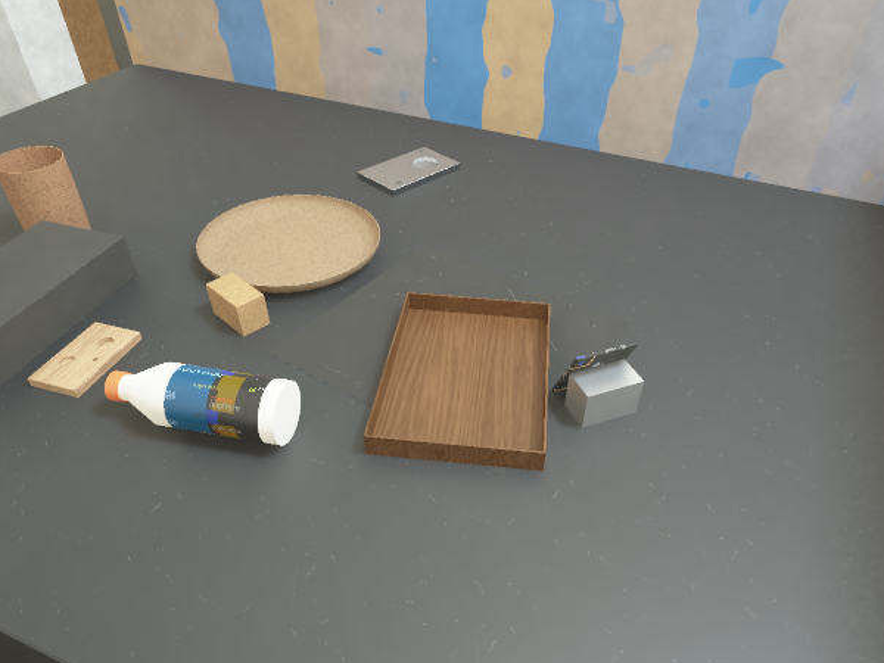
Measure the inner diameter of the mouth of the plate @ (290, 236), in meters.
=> 0.24
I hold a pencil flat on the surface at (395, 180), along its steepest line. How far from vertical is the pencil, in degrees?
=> 88
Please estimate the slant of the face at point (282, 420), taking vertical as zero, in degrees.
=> 0
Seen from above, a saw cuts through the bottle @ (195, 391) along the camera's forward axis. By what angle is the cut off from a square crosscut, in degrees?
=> 13
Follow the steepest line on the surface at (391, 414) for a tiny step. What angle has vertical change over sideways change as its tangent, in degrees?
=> 0
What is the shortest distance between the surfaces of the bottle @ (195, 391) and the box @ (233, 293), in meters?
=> 0.11
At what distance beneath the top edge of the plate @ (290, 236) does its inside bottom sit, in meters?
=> 0.02
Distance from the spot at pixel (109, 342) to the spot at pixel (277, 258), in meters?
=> 0.24
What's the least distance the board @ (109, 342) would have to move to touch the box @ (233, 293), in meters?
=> 0.09
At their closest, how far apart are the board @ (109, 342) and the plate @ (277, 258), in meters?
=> 0.12
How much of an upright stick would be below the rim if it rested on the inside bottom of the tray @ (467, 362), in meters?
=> 0.02
